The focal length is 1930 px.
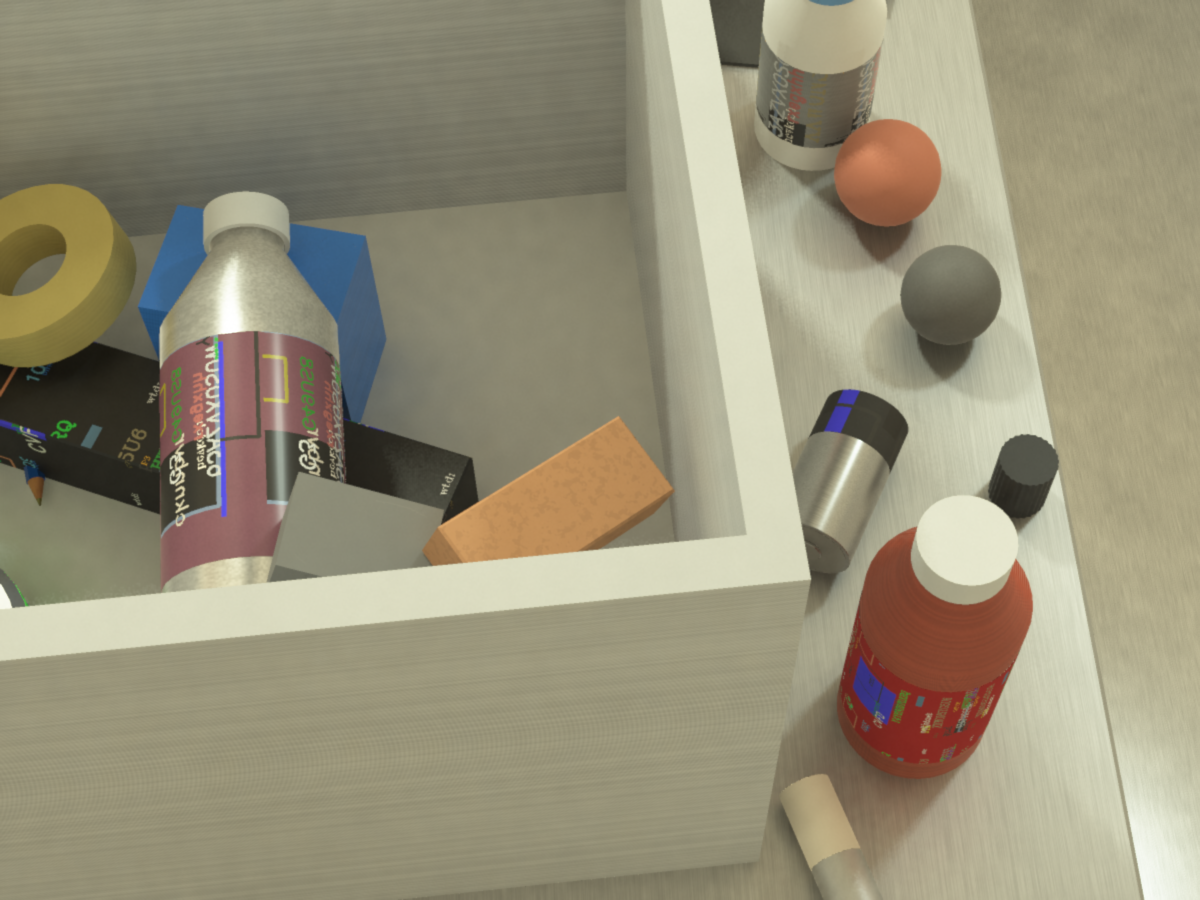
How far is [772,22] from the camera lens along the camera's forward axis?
749 millimetres

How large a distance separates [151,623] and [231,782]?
9.5 cm

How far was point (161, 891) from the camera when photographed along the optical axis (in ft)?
2.035

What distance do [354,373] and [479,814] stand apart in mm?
200

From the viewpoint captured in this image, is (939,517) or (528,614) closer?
(528,614)

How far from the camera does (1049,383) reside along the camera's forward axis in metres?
1.758

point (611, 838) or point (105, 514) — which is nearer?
point (611, 838)

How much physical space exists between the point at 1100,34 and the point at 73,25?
1.484 m

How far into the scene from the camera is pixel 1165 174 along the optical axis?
187.4 centimetres

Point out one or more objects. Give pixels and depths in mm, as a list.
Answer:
- ball (950, 294): 730 mm

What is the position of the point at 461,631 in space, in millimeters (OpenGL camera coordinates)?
(-34, -44, -472)

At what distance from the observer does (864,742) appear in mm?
665

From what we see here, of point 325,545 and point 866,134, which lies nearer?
point 325,545

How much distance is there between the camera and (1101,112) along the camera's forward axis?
1913 millimetres

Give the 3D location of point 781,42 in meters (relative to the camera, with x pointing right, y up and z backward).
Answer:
(0.070, 0.158, -0.748)

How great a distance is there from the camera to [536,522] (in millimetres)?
571

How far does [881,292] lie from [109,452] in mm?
307

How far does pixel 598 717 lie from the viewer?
530mm
